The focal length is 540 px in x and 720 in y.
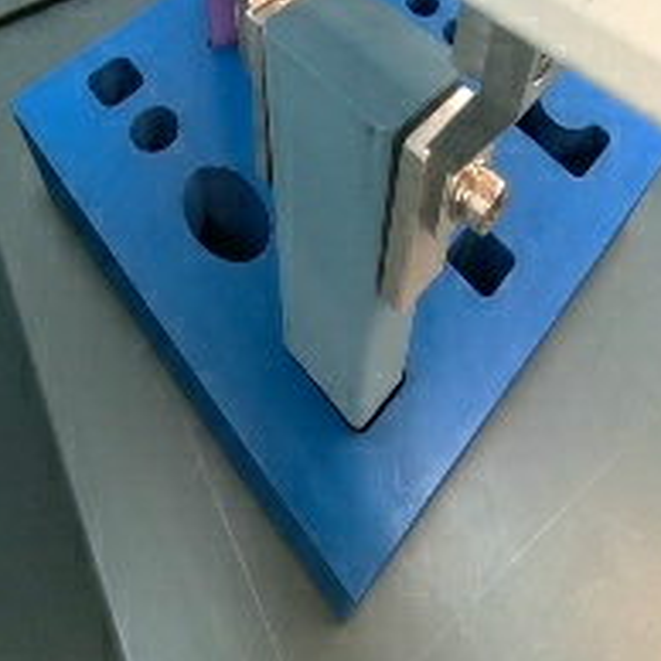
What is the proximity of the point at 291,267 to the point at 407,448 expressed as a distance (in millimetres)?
66

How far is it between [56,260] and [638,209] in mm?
322

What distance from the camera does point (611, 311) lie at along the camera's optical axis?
281 millimetres

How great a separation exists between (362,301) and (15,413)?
0.160 metres

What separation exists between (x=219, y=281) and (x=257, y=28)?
0.329 ft

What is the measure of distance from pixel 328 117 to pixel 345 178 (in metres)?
0.011

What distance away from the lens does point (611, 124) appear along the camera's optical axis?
0.857 feet

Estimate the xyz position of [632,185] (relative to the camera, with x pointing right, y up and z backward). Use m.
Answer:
(0.138, 0.050, -0.247)

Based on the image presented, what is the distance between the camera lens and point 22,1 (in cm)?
33.3

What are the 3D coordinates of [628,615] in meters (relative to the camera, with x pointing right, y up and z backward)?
(0.122, -0.088, -0.223)

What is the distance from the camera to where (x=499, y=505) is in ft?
0.776

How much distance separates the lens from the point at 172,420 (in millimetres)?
240

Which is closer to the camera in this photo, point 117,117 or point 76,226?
point 117,117

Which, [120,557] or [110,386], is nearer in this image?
[120,557]

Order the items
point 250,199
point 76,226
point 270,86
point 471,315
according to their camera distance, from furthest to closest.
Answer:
point 76,226
point 250,199
point 471,315
point 270,86

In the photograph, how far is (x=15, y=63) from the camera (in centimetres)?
32.2

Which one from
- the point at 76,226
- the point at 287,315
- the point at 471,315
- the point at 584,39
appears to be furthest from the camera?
the point at 76,226

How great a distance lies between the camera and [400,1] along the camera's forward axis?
0.944 ft

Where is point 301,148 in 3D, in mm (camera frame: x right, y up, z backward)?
(-7, 33, -130)

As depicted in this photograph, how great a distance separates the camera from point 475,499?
23.7 cm

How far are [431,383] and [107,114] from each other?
6.85 inches

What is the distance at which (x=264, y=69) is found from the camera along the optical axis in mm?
128

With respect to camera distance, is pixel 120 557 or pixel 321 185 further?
pixel 120 557
